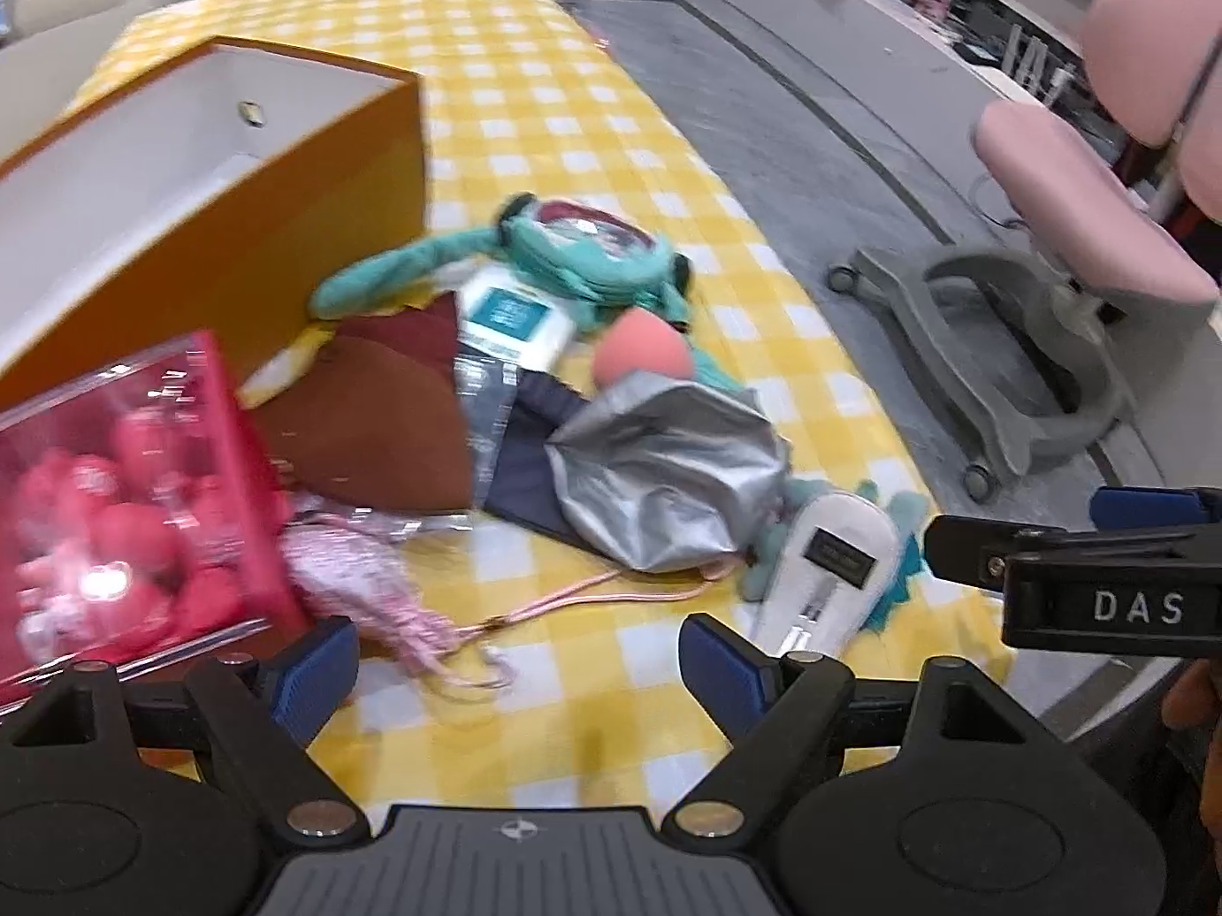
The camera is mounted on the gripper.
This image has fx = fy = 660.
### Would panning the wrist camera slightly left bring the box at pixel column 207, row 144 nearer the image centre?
yes

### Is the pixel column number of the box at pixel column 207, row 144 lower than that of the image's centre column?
yes

